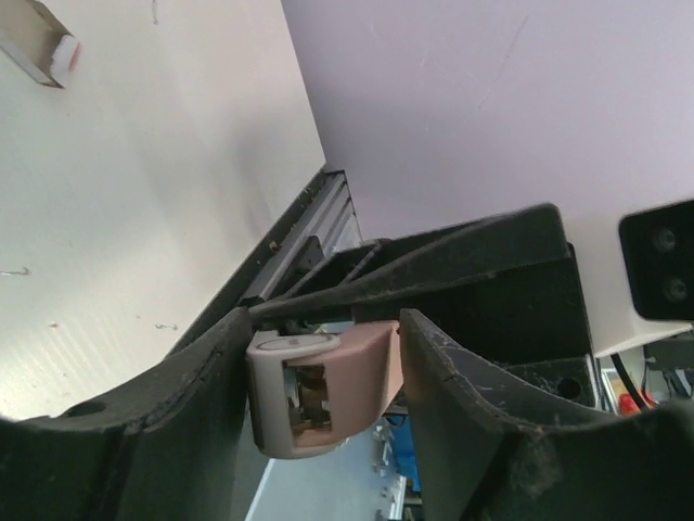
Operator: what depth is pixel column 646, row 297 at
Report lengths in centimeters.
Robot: The camera is 18.0 centimeters from pixel column 646, row 297.
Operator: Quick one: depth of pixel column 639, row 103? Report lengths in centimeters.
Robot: 63.8 centimeters.
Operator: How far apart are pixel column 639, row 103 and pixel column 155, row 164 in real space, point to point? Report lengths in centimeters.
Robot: The distance is about 62.9 centimeters.
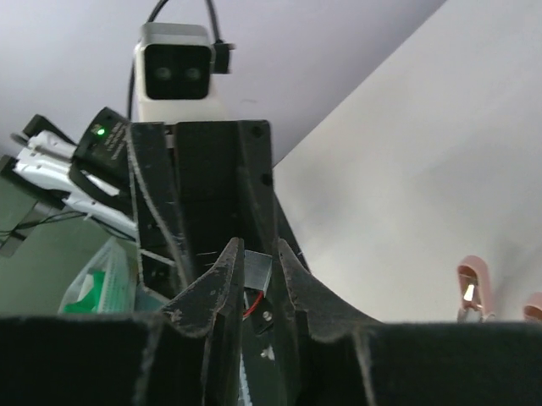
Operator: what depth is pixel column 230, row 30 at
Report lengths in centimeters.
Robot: The camera is 67.6 centimeters from pixel column 230, row 30.
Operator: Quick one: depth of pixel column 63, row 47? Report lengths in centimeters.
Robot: 62.9 centimeters.
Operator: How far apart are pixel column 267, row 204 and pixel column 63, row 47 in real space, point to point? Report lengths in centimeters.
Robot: The distance is about 62.1 centimeters.
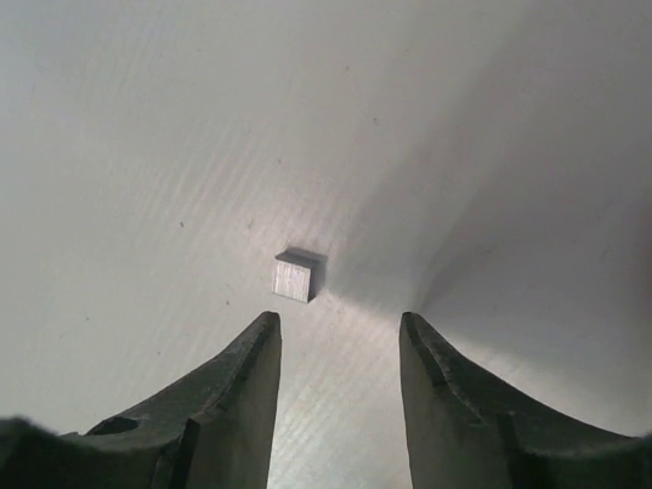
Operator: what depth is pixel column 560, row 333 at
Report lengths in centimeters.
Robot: The camera is 13.5 centimeters from pixel column 560, row 333.
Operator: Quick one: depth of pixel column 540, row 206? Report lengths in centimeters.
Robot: 12.9 centimeters.
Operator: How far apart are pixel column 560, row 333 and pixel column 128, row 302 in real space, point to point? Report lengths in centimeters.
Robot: The distance is about 15.5 centimeters.
